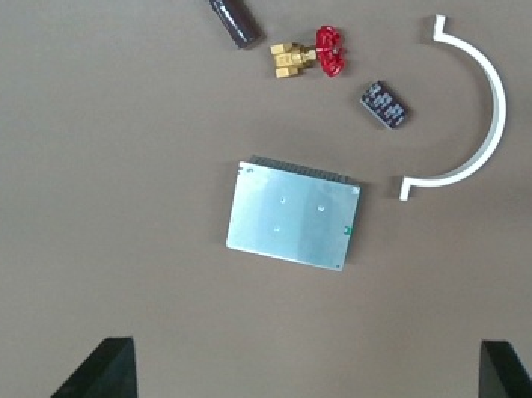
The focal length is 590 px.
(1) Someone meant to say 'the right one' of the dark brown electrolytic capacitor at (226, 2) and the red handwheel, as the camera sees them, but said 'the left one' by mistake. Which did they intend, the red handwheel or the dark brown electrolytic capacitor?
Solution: The red handwheel
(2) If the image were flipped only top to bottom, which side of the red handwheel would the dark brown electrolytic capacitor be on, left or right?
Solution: Left
